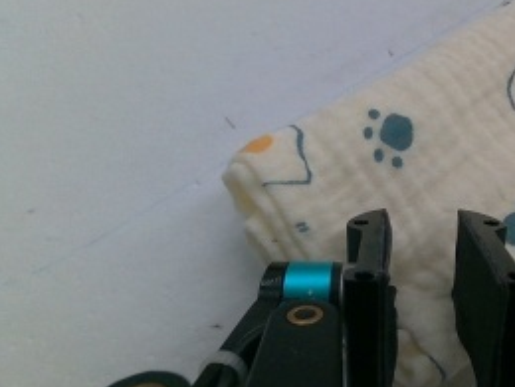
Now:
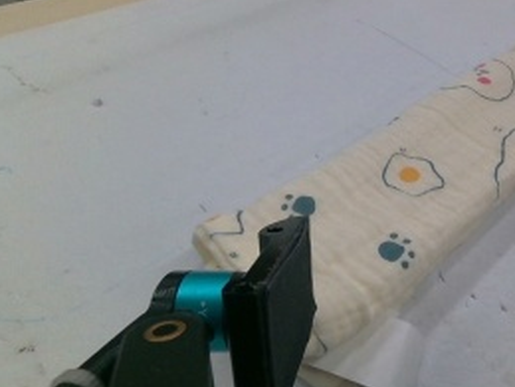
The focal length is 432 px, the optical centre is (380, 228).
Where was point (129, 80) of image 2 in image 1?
out of view
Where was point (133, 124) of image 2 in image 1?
[138, 8]
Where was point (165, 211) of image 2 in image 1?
[184, 133]
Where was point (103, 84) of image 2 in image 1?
out of view
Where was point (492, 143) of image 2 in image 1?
out of view
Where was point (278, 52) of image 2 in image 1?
out of view
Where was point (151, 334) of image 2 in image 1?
on the gripper
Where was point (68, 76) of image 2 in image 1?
out of view
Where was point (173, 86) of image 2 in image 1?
out of view
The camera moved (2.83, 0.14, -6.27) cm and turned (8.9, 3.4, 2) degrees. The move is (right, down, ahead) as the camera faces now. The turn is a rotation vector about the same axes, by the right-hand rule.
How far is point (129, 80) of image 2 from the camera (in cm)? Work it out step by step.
In image 1: out of view, so can't triangulate
Depth: about 25.4 cm
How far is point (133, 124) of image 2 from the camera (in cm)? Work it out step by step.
In image 1: (138, 8)
Lens distortion: small
Without the rotation = (138, 8) rotated by (-8.9, -3.4, -2) degrees = (114, 89)
Parallax in y = 89 - 124 = -35 px
Pixels from centre = 89 - 228 = -139 px
Depth = (focal length * move down - pixels from centre * move ahead) / parallax = (432 * 0.14 - (-139) * (-6.27)) / (-35) = (60.48 - 871.53) / (-35) = -811.05 / (-35) = 23.2 cm
